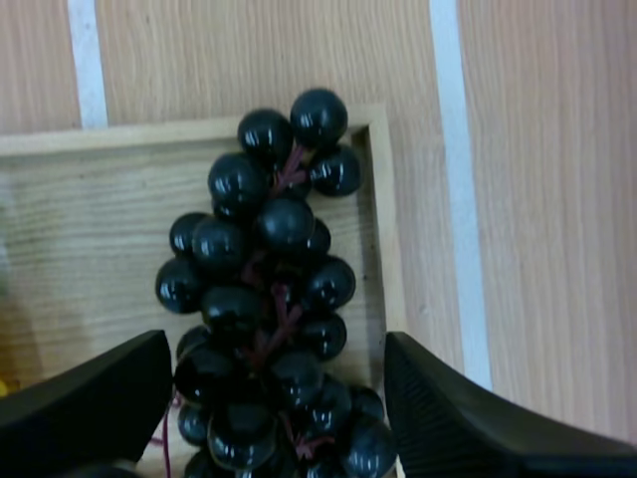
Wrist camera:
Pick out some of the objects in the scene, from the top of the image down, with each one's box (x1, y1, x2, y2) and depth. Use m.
black grape bunch: [155, 89, 396, 478]; 0.141 m
wooden tray: [0, 106, 405, 389]; 0.169 m

